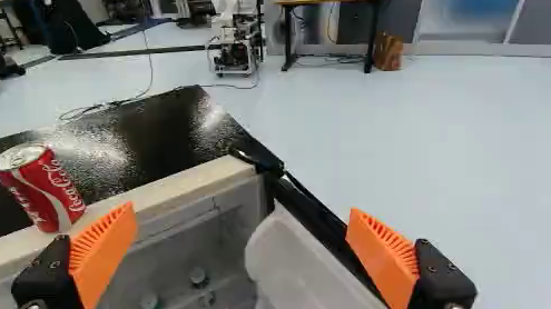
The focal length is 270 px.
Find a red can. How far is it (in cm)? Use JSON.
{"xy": [27, 169], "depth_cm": 27.9}
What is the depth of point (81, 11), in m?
4.685
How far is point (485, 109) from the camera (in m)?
1.961
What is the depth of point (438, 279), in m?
0.117
